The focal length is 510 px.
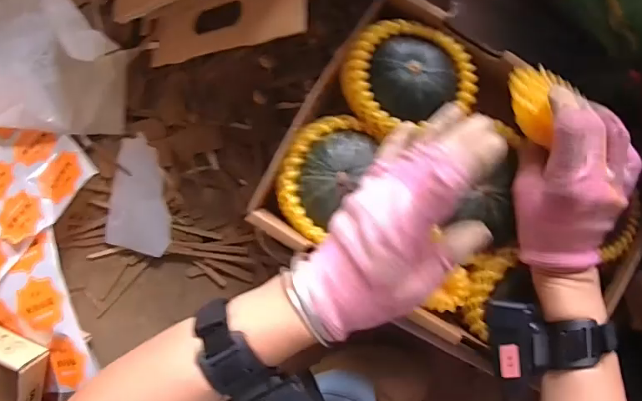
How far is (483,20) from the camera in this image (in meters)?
0.465

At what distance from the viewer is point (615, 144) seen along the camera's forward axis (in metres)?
0.305

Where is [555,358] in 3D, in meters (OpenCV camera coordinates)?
(0.168, 0.111, 0.327)

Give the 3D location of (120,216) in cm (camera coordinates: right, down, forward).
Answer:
(-22.1, 1.5, 53.6)

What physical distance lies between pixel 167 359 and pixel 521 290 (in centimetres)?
27.0

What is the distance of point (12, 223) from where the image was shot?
0.470 m

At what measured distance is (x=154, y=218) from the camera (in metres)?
0.536

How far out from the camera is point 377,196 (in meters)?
0.313

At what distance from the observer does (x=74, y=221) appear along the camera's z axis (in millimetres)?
544

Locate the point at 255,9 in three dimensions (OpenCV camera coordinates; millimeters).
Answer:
(-54, -157, 397)

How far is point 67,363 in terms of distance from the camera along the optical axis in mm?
460

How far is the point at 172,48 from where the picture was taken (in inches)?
18.98

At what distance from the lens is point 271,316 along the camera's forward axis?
1.020ft
